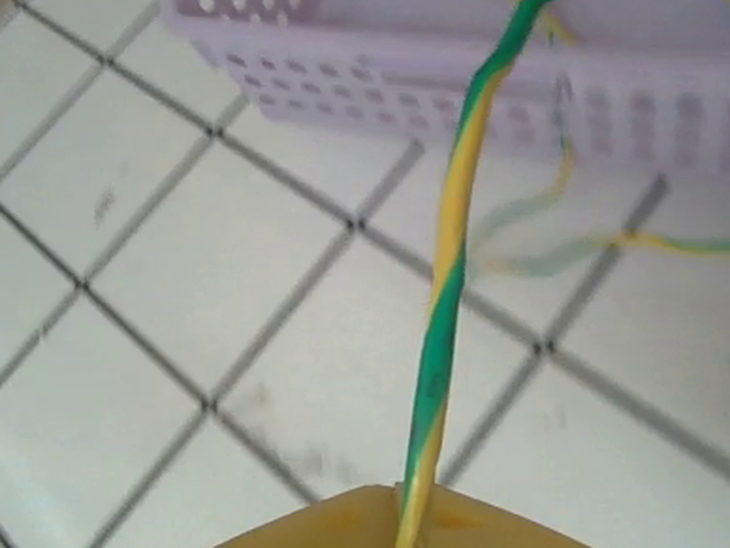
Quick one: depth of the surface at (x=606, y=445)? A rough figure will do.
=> ~26 cm.
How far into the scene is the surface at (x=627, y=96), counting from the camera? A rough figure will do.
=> ~25 cm.
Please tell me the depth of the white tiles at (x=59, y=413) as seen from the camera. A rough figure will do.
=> ~34 cm.
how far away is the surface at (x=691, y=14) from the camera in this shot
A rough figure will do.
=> ~32 cm.
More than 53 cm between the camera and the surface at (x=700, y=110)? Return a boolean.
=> False
